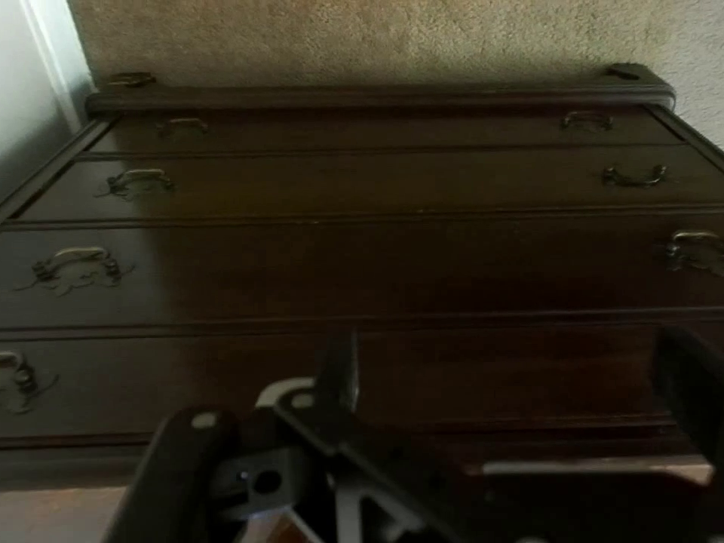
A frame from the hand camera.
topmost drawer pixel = 379,131
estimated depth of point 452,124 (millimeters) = 780
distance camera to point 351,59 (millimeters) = 911
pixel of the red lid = Not in frame
